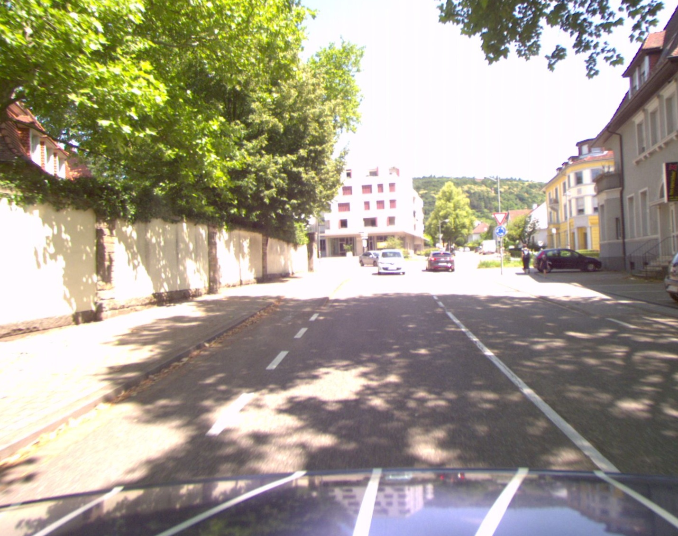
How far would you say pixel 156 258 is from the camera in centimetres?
1221

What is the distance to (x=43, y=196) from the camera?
28.3 feet

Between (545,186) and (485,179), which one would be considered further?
(545,186)

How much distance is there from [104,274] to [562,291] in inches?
568

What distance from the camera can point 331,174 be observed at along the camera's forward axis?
61.3ft

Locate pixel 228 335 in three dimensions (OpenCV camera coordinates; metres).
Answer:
(-2.10, 1.29, 8.69)

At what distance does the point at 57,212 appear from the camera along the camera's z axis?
8951mm

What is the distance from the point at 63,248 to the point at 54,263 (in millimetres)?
380

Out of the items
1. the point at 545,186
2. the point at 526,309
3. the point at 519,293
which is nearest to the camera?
the point at 526,309

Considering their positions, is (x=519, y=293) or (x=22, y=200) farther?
(x=519, y=293)

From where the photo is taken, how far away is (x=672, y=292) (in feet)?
33.6

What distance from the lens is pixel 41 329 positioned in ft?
28.1

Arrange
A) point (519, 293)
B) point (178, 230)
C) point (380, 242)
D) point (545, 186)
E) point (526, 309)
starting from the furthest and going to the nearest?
point (380, 242) > point (545, 186) > point (519, 293) > point (178, 230) > point (526, 309)

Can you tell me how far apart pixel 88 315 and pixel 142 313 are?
1895mm

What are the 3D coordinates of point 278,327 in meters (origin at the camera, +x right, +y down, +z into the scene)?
(-1.29, 1.30, 9.79)

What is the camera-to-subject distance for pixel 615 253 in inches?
923

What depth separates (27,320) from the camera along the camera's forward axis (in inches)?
327

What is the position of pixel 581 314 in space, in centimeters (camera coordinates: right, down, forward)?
(607, 116, 1025)

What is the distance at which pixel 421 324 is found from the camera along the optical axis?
9608 millimetres

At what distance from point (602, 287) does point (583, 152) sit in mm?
39133

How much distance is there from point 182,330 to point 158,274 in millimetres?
3563

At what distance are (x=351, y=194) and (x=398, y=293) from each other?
60.9 metres

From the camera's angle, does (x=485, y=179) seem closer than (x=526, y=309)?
No
